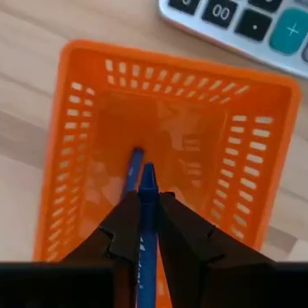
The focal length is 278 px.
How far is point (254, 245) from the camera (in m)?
0.137
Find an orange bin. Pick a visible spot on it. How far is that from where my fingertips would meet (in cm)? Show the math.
Where the fingertips would meet: pixel (151, 203), depth: about 10.9 cm
Orange bin: pixel (74, 175), depth: about 16.6 cm
Ahead = object depth - fingertip depth = 16.6 - 10.9 = 5.7 cm
Right of the fingertips: about -4.1 cm
Down from the fingertips: about -0.7 cm
Straight-line distance = sqrt(ahead^2 + right^2 + down^2) = sqrt(5.7^2 + (-4.1)^2 + (-0.7)^2) = 7.1 cm
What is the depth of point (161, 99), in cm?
18.2
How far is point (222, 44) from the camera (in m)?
0.171
